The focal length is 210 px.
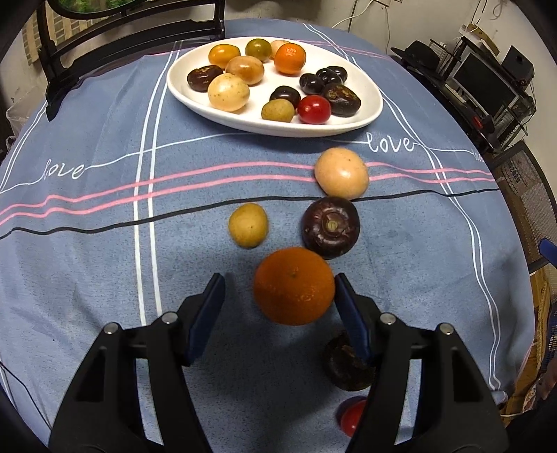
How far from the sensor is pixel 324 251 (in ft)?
0.447

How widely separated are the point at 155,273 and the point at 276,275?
8.3 centimetres

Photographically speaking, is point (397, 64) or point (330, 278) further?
point (397, 64)

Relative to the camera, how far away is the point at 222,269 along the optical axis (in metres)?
0.132

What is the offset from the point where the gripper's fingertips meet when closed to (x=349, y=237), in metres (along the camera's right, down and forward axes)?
(0.047, -0.024, 0.005)

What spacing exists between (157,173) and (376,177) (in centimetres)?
19.3

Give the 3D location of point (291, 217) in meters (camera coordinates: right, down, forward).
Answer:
(0.009, -0.003, 0.154)

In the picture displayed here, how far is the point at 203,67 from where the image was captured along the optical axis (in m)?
0.187

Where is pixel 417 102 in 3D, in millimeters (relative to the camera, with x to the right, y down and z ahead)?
(240, -205, 269)

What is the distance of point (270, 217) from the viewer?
152 millimetres

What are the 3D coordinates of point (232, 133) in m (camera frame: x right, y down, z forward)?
(-0.042, -0.080, 0.182)

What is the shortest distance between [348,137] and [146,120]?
215 mm

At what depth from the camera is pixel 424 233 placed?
16.3cm

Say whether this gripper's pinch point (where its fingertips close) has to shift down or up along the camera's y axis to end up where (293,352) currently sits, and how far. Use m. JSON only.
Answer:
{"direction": "down", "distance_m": 0.047}

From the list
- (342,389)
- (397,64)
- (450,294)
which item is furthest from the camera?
(397,64)

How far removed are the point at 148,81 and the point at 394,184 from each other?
1.100 ft

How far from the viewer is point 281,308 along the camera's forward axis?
0.327ft

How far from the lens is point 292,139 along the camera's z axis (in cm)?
18.9

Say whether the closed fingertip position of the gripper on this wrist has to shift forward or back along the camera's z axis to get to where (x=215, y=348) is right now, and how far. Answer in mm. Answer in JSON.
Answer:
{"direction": "back", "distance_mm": 20}

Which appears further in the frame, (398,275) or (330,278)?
(398,275)

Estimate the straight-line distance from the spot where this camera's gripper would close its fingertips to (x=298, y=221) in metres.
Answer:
0.044

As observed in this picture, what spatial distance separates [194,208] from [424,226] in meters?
0.197

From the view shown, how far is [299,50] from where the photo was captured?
8.15 inches

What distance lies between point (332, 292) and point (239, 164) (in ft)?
0.394

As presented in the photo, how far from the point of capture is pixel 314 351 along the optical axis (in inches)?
4.59

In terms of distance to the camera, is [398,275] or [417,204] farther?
[417,204]

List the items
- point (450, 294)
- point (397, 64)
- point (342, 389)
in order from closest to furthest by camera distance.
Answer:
point (342, 389) → point (450, 294) → point (397, 64)
